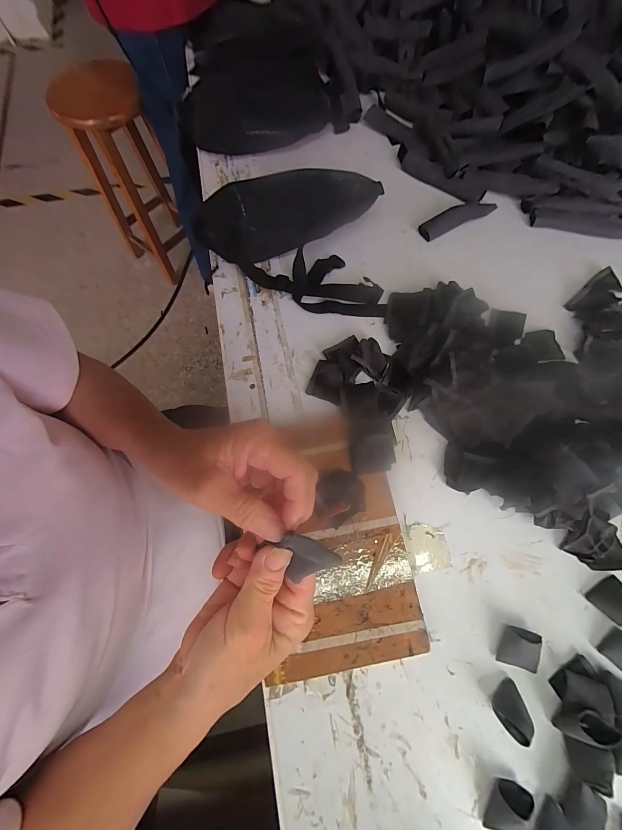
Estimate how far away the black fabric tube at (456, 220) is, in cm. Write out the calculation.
Opposite edges: (421, 236), (494, 203)
Real size ~ 13.3 cm
Size in the image = sqrt((494 - 421)**2 + (236 - 203)**2) = 80 px
Focal length ~ 310 px
Distance from the camera = focal length * real size / size in the image = 310 * 13.3 / 80 = 51.5 cm
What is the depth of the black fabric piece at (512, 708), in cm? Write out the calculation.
Opposite edges: (498, 685), (528, 747)
Real size ~ 6.9 cm
Size in the image = sqrt((528 - 498)**2 + (747 - 685)**2) = 69 px
Distance from the camera = focal length * real size / size in the image = 310 * 6.9 / 69 = 31.0 cm
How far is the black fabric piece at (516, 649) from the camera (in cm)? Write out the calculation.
Opposite edges: (498, 640), (540, 654)
Real size ~ 4.7 cm
Size in the image = sqrt((540 - 498)**2 + (654 - 640)**2) = 44 px
Distance from the camera = focal length * real size / size in the image = 310 * 4.7 / 44 = 33.1 cm
